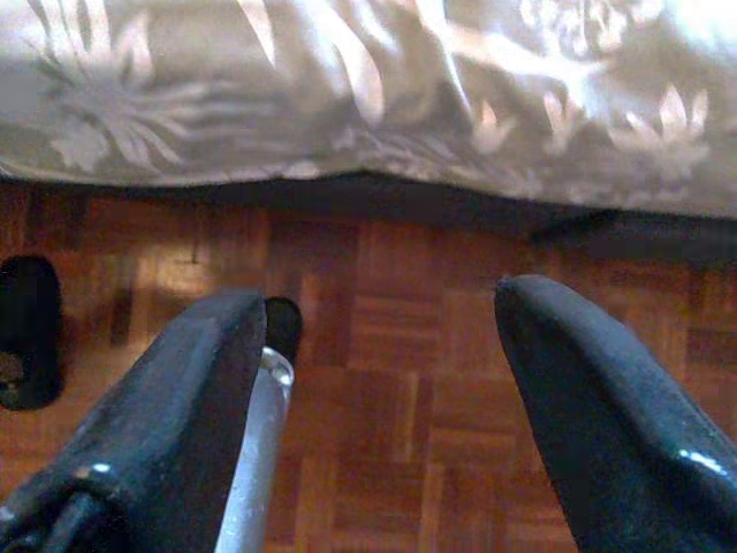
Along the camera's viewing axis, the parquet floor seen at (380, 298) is 669 mm out.
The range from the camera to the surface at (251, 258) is 654 mm.
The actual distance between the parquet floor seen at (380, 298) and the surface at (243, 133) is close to 393 mm.
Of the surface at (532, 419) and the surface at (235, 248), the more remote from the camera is the surface at (235, 248).
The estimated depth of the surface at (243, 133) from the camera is 314 mm.
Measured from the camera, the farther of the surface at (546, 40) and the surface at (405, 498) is the surface at (405, 498).
